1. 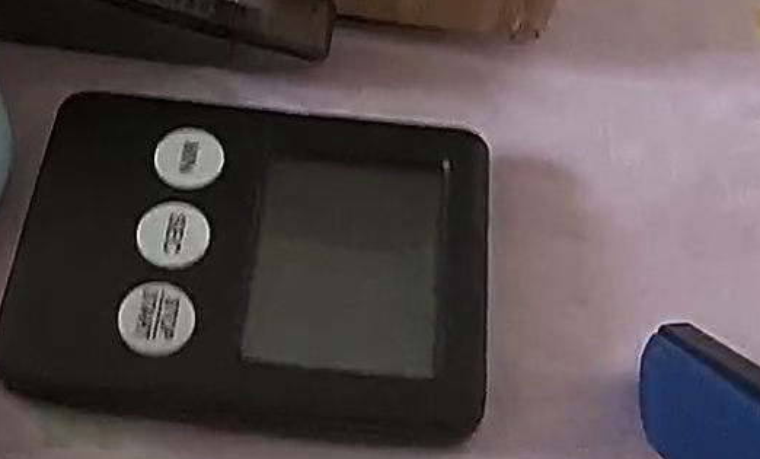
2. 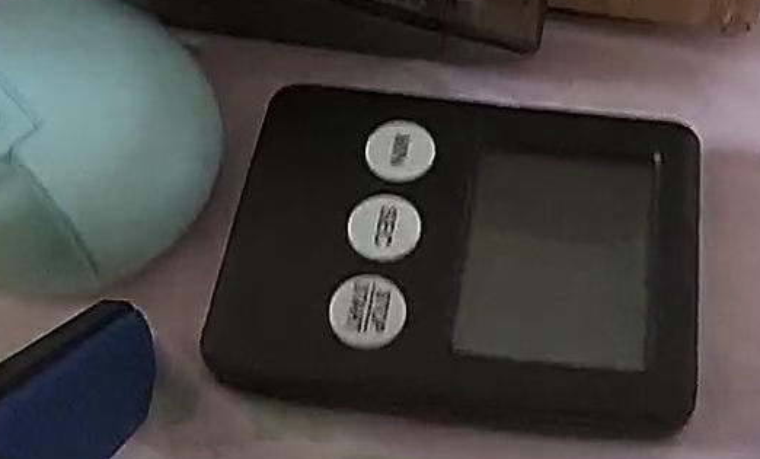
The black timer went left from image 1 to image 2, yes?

no

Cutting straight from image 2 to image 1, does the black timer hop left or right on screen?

left

